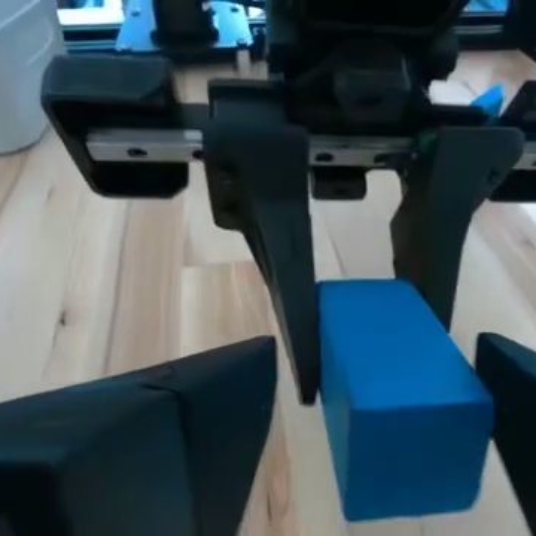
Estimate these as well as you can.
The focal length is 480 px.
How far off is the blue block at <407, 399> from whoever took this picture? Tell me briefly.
Roughly 4 inches from the viewpoint.
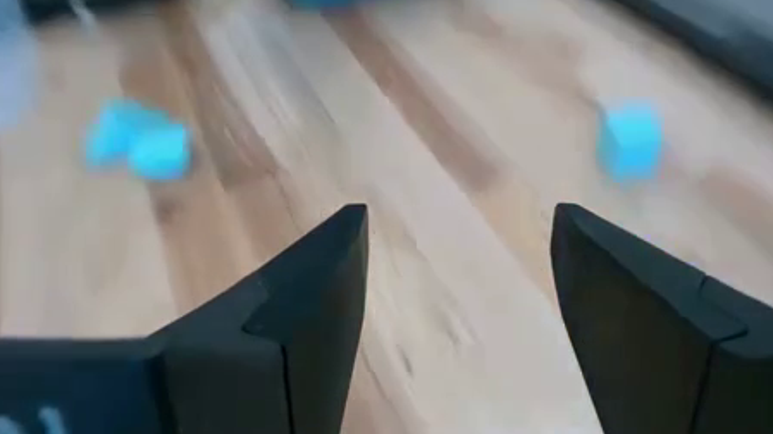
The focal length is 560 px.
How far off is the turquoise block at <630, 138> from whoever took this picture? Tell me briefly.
Roughly 13 inches from the viewpoint.
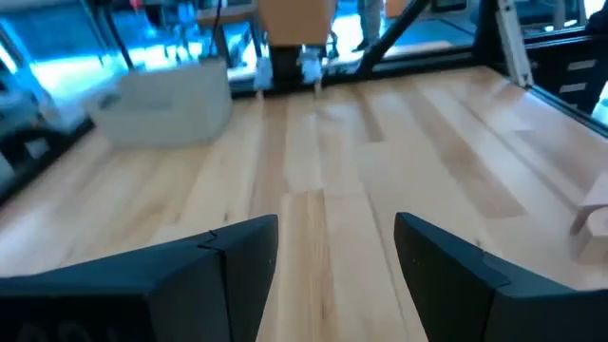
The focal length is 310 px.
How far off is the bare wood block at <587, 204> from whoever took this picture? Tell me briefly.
Roughly 9 inches from the viewpoint.
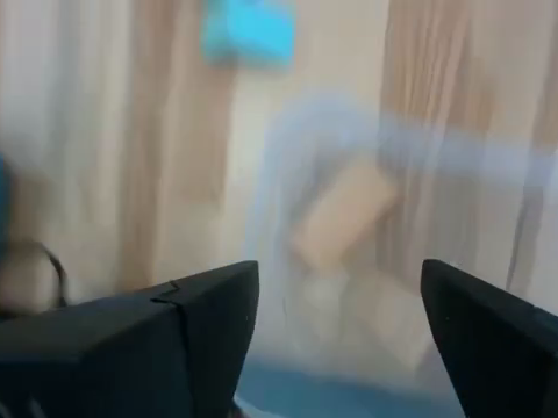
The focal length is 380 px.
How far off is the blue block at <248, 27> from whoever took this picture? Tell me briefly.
Roughly 8 inches from the viewpoint.
